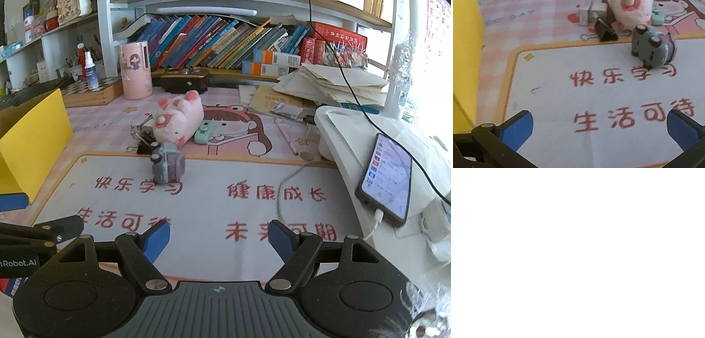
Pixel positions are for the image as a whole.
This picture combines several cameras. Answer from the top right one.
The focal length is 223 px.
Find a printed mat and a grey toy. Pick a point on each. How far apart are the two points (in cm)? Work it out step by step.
Printed mat: at (629, 92), depth ≈ 25.2 cm
Grey toy: at (653, 48), depth ≈ 26.2 cm
Difference across the image ≈ 5.8 cm
Depth difference = 26.2 - 25.2 = 1.0 cm
Total distance = sqrt(difference across the image^2 + depth difference^2) = sqrt(5.8^2 + 1.0^2) = 5.9 cm
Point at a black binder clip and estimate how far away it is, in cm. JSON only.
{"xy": [606, 32], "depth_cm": 31.7}
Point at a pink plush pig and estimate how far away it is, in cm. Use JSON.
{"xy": [631, 1], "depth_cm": 30.7}
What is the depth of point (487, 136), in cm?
8.1
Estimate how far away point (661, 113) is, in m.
0.227
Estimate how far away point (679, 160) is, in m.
0.067
